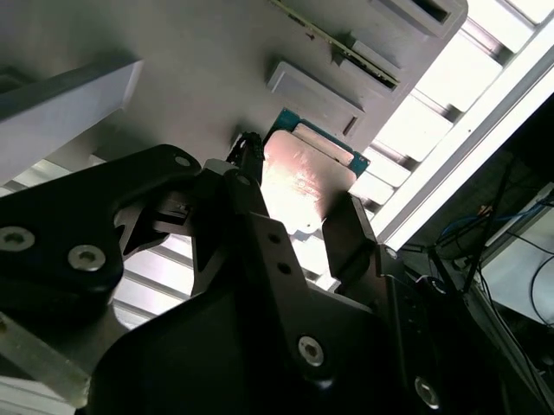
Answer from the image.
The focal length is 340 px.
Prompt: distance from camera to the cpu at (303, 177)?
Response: 0.15 metres.

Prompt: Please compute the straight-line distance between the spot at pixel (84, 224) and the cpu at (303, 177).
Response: 0.09 metres.

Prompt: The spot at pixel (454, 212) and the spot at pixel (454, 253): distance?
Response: 0.16 metres.

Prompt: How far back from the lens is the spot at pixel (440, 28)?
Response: 0.16 metres.

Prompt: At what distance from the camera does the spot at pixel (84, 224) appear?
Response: 0.07 metres.

